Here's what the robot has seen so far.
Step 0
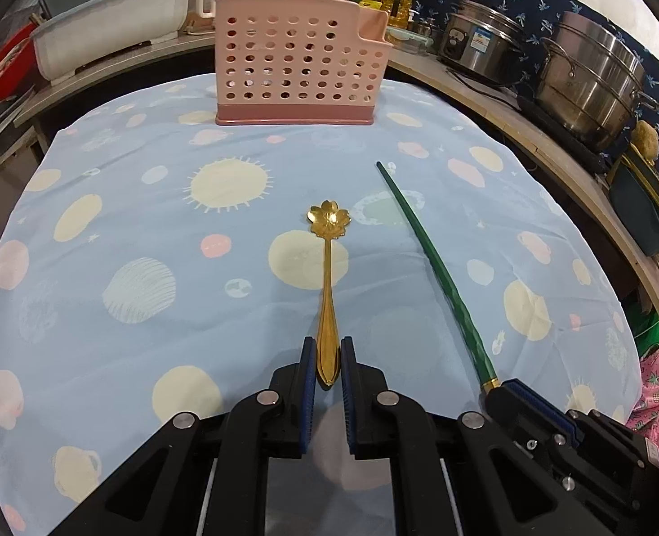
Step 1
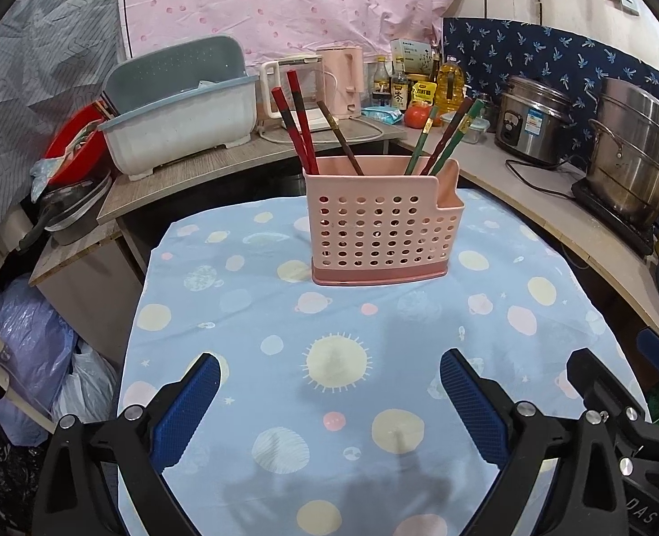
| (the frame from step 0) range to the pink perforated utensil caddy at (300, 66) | 22.4 centimetres. |
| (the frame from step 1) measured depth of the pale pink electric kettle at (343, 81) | 70.8 centimetres. |
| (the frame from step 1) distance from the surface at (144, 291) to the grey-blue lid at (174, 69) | 67.3 centimetres. |
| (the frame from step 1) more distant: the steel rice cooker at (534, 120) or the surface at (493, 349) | The steel rice cooker at (534, 120). |
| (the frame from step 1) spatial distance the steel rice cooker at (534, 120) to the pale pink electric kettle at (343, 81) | 59.1 centimetres. |
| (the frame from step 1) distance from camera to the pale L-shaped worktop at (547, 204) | 46.2 centimetres. |
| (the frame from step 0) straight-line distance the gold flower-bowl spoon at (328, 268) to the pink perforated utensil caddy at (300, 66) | 21.3 centimetres. |
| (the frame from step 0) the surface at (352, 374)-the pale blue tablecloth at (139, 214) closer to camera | The surface at (352, 374). |
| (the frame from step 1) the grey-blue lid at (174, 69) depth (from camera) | 55.6 centimetres. |
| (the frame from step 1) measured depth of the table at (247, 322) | 31.2 centimetres. |
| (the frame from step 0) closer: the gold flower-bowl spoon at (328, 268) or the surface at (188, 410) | The surface at (188, 410). |
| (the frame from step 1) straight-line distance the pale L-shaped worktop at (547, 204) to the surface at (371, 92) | 82.4 centimetres. |
